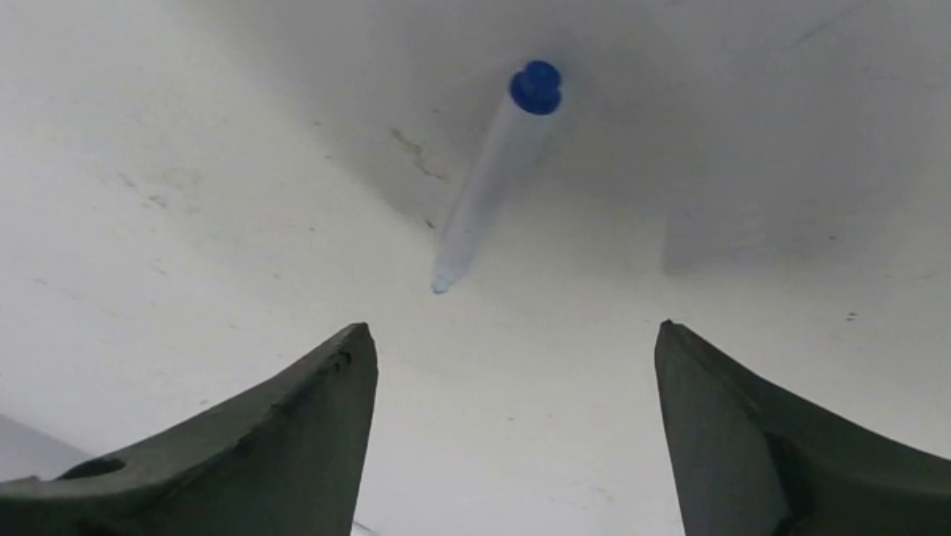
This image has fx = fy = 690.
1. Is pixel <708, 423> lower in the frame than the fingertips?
Yes.
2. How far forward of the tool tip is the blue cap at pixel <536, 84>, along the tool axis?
2.0 centimeters in the pointing direction.
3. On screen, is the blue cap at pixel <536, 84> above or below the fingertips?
The blue cap at pixel <536, 84> appears above the fingertips in the image.
